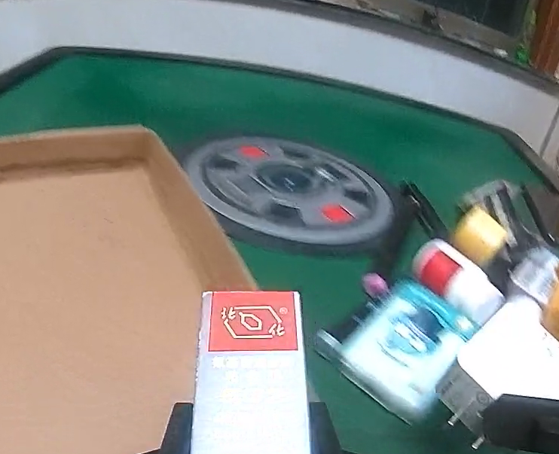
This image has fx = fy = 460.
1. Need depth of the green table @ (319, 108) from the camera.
71.5 cm, roughly.
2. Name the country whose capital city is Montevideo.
Uruguay
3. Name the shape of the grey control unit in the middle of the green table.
round
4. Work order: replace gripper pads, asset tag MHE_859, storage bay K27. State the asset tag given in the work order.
MHE_859
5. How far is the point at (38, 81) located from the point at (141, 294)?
About 52.9 cm, straight-line.
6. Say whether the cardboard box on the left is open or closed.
open
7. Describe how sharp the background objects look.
blurry, out of focus
